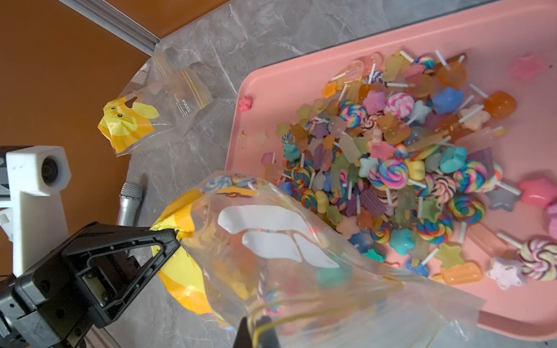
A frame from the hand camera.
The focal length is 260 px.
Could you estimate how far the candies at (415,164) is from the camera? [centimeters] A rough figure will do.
25 centimeters or so.
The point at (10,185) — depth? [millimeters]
It's roughly 167 millimeters from the lens.
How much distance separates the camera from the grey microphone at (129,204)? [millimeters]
Roughly 564 millimeters.
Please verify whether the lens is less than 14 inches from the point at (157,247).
Yes
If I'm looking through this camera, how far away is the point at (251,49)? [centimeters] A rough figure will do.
It's roughly 48 centimeters from the lens.
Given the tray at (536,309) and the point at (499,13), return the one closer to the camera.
the tray at (536,309)
